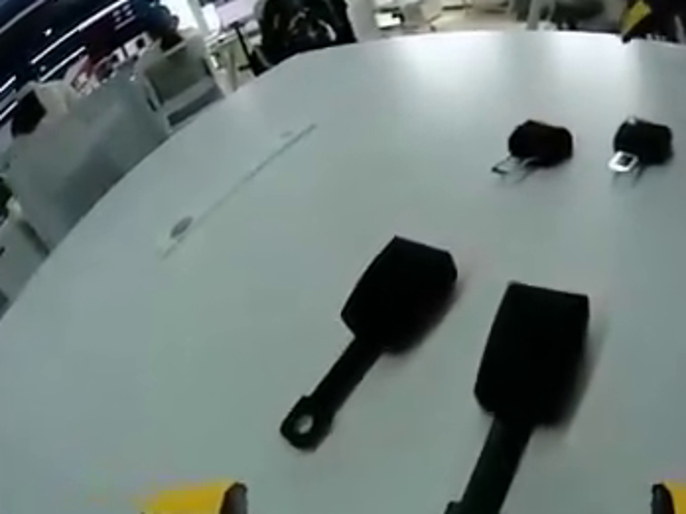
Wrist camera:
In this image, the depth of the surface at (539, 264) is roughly twenty-six centimetres.
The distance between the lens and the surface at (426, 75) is sixty-two centimetres.
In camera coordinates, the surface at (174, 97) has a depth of two hundred thirty-six centimetres.
